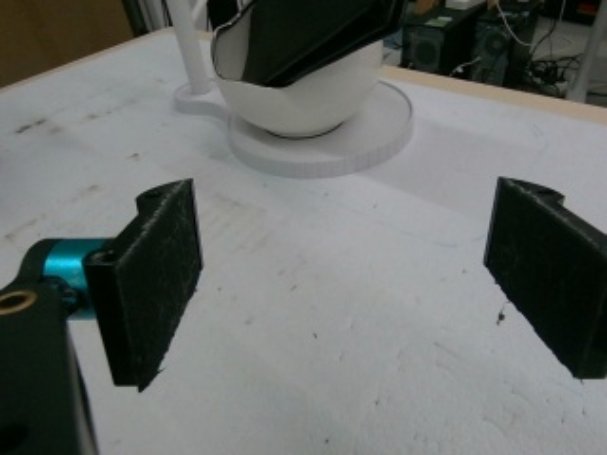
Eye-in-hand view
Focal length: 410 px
Does the point at (8, 273) appear closer to the camera than the point at (437, 281) in this picture? (yes/no) no
Does the bowl at (308, 99) fall at a range of less than 64cm from the camera? (yes/no) yes
Which of the two, the point at (501, 95) or the point at (275, 143), is further from the camera? the point at (501, 95)
The point at (501, 237) and the point at (365, 131): which one is nearer to the camera? the point at (501, 237)
The point at (437, 281) from the bowl at (308, 99), distance? [centimeters] 15.3cm
